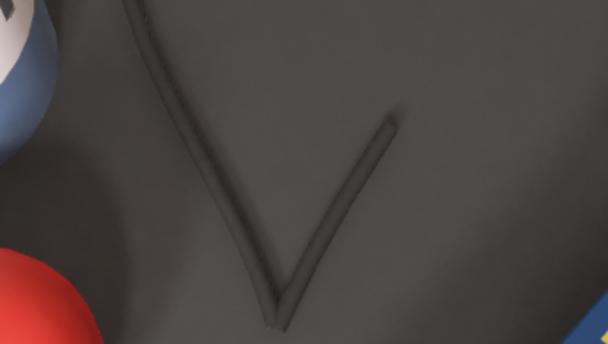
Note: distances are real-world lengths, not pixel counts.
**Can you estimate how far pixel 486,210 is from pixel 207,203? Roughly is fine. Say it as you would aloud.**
eight centimetres

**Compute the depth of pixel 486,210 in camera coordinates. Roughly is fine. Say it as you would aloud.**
fifty-nine centimetres

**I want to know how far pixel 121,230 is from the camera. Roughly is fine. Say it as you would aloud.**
sixty centimetres

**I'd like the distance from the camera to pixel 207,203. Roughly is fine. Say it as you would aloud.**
sixty centimetres

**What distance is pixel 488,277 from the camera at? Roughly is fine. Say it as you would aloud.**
fifty-eight centimetres

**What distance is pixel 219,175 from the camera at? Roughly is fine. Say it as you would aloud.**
sixty centimetres

